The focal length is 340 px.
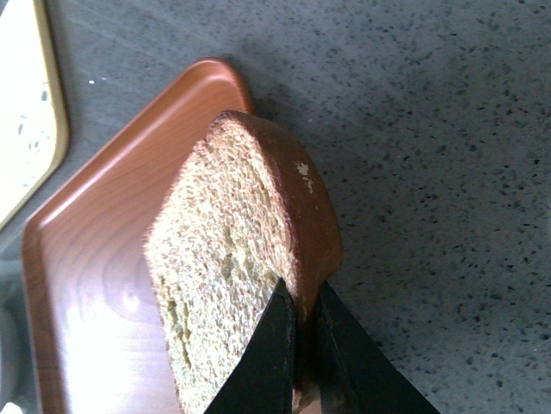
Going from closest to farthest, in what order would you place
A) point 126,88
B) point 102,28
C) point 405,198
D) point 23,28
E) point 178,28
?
point 405,198, point 178,28, point 126,88, point 102,28, point 23,28

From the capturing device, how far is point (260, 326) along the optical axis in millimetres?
76

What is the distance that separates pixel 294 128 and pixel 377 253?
75 mm

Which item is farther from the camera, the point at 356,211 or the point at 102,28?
the point at 102,28

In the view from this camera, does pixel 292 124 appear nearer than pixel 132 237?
Yes

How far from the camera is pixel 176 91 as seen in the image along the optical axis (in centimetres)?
21.3

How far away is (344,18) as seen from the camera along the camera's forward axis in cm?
16.3

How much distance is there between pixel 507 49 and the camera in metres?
0.126

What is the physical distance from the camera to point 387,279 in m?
0.146

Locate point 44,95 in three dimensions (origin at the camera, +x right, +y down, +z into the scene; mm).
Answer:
(-231, -115, 339)

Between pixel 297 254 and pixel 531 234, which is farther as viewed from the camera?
pixel 531 234

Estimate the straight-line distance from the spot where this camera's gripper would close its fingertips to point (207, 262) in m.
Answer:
0.051

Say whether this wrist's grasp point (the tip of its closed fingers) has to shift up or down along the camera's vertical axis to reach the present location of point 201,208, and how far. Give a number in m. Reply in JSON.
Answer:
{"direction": "up", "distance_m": 0.024}

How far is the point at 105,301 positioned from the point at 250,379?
237 millimetres

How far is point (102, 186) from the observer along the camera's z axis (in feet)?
0.885

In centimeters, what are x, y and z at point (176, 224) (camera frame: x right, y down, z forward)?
(-4.7, 0.6, 16.0)

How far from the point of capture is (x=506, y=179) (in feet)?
0.408

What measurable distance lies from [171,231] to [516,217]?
0.468 ft

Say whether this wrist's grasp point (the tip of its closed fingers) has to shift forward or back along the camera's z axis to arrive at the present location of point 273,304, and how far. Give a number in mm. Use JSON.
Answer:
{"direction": "back", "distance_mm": 17}

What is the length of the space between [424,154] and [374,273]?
0.054 meters

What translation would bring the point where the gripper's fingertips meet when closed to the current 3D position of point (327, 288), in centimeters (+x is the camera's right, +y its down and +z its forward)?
(0.6, -0.2, -1.0)

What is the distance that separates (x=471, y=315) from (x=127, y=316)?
0.215 metres

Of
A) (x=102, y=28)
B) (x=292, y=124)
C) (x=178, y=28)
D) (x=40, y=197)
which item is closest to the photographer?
(x=292, y=124)

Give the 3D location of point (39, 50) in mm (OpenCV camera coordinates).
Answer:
(-234, -159, 336)

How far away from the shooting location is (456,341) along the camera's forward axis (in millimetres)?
131

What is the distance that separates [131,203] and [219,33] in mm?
130

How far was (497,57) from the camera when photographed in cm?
12.7
